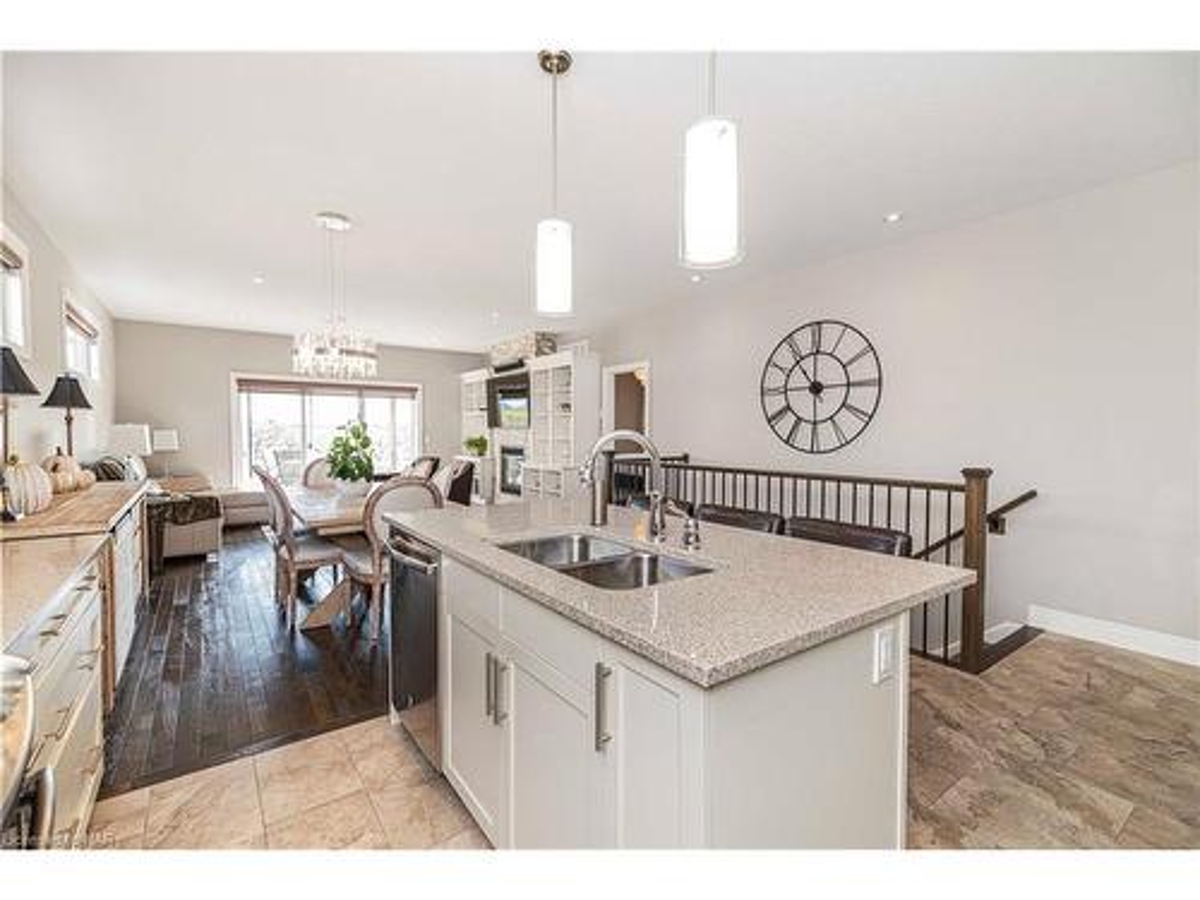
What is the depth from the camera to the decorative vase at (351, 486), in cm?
434.4
